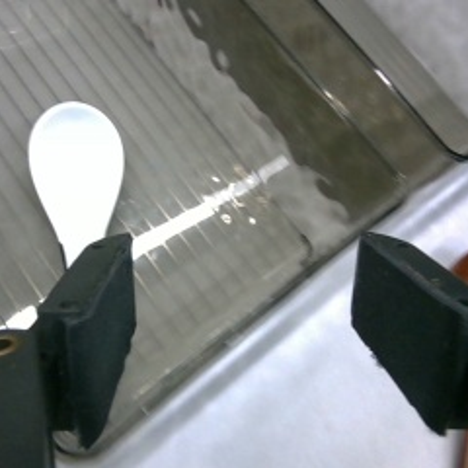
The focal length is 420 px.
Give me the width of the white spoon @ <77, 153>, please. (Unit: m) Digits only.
0.042

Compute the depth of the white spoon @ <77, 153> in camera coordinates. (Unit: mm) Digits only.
197

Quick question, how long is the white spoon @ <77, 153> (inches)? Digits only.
2.4

